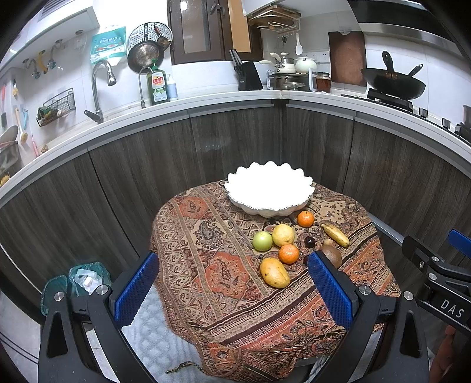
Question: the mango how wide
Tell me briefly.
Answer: About 51 millimeters, judging by the image.

